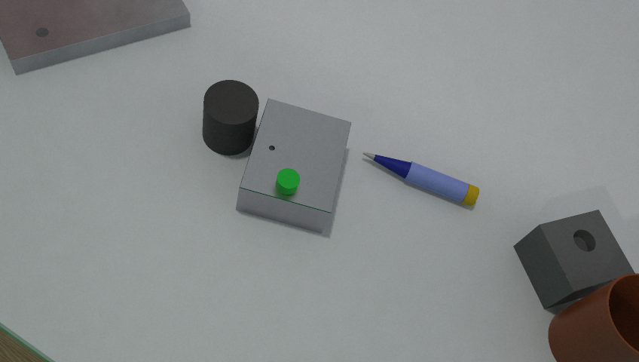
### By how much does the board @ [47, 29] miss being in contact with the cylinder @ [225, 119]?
0.11 metres.

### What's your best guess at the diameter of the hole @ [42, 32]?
0.01 metres.

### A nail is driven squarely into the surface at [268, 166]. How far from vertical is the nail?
0°.

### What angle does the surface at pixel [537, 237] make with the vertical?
0°.

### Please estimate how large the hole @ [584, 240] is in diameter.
0.02 metres.

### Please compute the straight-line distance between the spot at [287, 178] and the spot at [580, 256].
0.25 metres.

